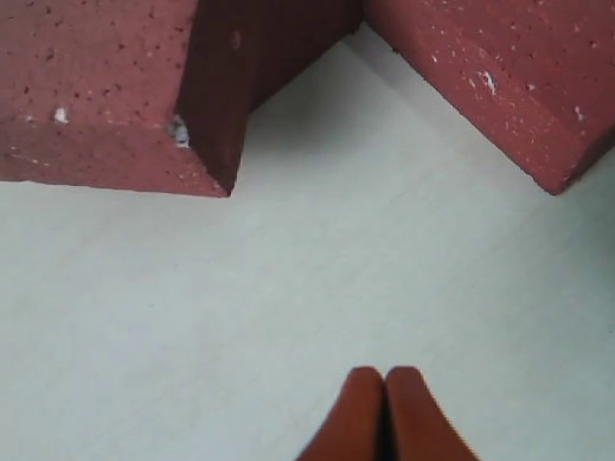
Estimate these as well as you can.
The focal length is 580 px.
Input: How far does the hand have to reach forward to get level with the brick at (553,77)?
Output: 11.3 cm
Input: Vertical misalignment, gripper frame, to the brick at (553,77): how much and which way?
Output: 5.9 cm up
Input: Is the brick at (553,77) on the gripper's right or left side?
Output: Right
